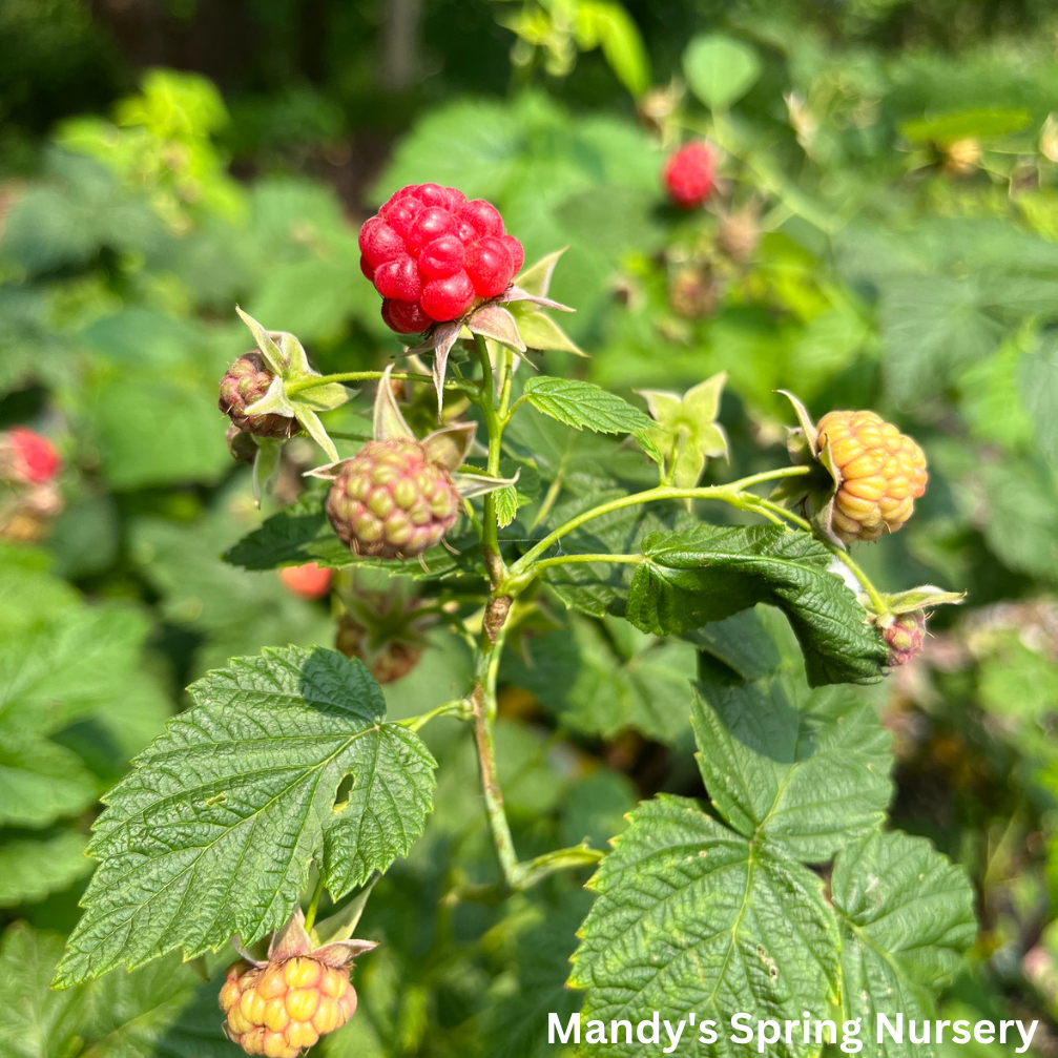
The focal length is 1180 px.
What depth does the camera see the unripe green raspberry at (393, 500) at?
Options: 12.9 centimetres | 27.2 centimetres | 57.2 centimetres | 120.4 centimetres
12.9 centimetres
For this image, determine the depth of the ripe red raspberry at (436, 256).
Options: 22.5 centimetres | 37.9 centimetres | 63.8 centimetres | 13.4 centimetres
13.4 centimetres
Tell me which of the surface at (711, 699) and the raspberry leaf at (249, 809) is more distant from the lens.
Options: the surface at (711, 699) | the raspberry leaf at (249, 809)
the surface at (711, 699)
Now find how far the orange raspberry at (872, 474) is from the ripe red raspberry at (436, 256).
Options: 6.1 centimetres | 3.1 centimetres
6.1 centimetres
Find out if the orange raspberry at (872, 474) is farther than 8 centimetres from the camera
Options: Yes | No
Yes
